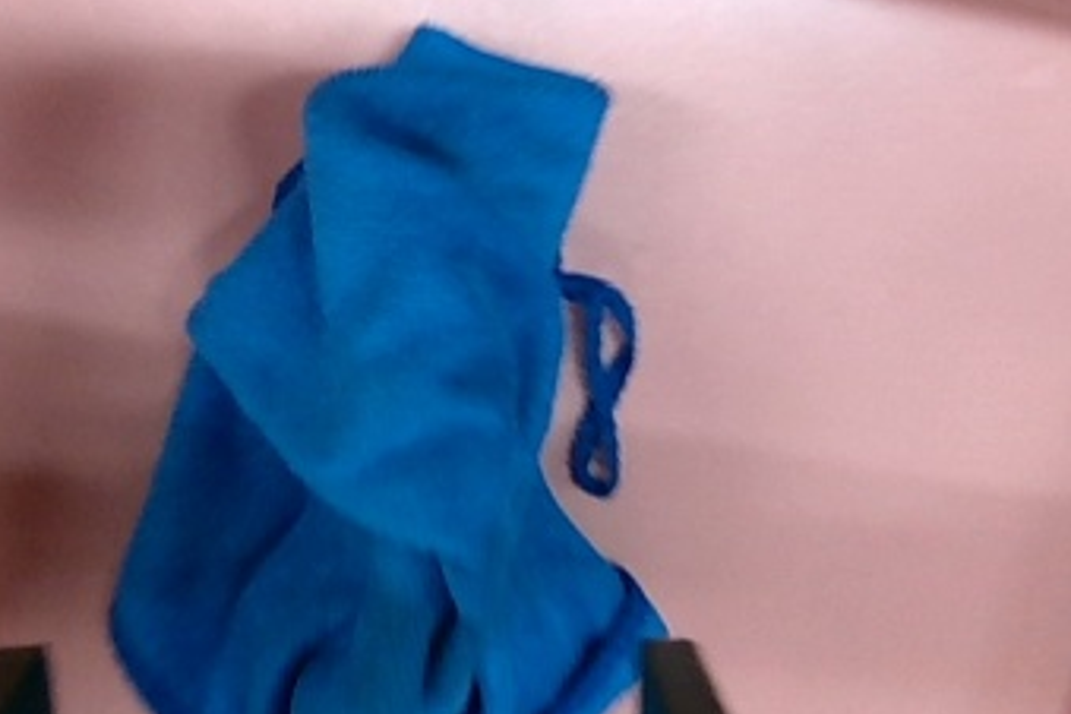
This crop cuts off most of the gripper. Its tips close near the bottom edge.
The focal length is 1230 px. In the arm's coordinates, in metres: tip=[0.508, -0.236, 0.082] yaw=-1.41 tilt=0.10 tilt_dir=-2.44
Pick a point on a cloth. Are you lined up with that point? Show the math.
Cloth: pixel (364, 627)
Spot straight below the gripper: (343, 557)
Gap right in the image: about 0.003 m
Gap up in the image: about -0.011 m
Image right, in the arm's axes = (cos(yaw), sin(yaw)) = (cos(-1.41), sin(-1.41)) = (0.160, -0.987)
Image up, in the arm's axes = (-sin(yaw), cos(yaw)) = (0.987, 0.160)
Move = gap right * image right + gap up * image up = 0.003 * (0.160, -0.987) + (-0.011) * (0.987, 0.160) = (-0.010, -0.005) m
Target = tip + move = (0.508, -0.236) + (-0.010, -0.005) = (0.498, -0.241) m
Distance to move = sqrt((-0.010)^2 + (-0.005)^2) = 0.011 m
Lined up (within 0.02 m)? 0.011 < 0.02, so yes
